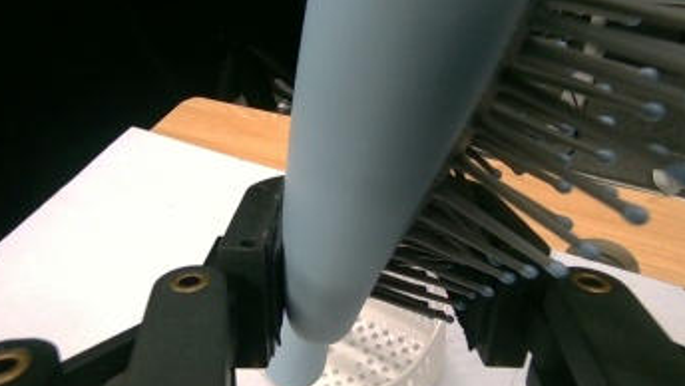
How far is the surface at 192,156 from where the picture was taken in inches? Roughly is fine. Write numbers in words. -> Nineteen inches.
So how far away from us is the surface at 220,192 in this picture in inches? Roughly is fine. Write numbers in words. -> Seventeen inches.
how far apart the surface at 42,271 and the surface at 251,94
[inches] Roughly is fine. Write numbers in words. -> Forty-seven inches.
